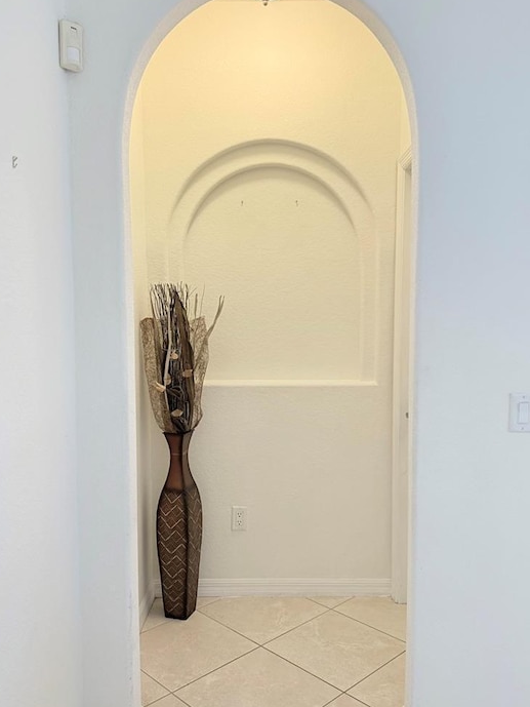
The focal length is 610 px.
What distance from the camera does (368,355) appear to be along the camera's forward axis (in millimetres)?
2895

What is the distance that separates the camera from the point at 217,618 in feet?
8.97

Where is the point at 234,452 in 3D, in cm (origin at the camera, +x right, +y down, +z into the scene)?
(-14, 46, 289)

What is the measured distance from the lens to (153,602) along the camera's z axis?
2869mm

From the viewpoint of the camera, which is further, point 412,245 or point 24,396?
point 412,245

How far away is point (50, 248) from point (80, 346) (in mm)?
306

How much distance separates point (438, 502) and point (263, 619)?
4.23 ft

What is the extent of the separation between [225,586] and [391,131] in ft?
7.37

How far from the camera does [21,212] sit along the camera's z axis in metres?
1.43

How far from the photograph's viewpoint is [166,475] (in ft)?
9.50

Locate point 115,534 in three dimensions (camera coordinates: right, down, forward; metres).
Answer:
(-0.44, 0.53, 1.83)

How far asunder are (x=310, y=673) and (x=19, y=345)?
1676 mm

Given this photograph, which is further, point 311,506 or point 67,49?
point 311,506

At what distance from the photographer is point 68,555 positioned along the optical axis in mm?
1733

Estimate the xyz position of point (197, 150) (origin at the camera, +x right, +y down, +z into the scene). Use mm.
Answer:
(-303, -911, 2774)

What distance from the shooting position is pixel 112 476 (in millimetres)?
1818

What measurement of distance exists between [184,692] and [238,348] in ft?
4.75

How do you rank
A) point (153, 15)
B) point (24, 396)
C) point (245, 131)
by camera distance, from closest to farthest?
point (24, 396) → point (153, 15) → point (245, 131)

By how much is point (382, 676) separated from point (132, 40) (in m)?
2.30

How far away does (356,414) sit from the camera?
287cm

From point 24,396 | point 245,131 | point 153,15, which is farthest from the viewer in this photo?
point 245,131

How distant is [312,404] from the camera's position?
2881 mm
